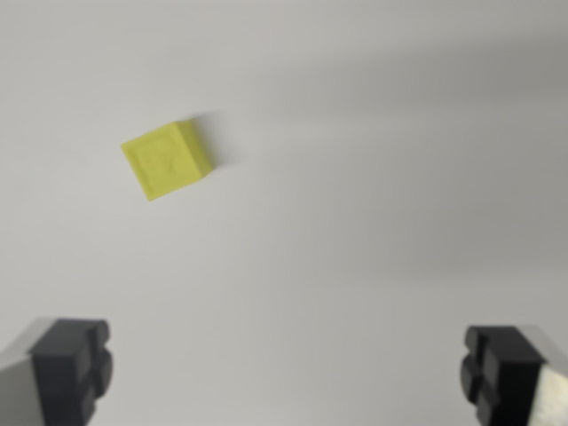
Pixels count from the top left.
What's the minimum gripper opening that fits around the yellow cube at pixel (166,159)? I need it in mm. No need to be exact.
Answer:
71
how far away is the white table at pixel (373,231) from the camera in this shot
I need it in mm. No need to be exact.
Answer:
454
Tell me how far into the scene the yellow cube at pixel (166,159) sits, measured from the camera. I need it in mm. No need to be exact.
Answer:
395
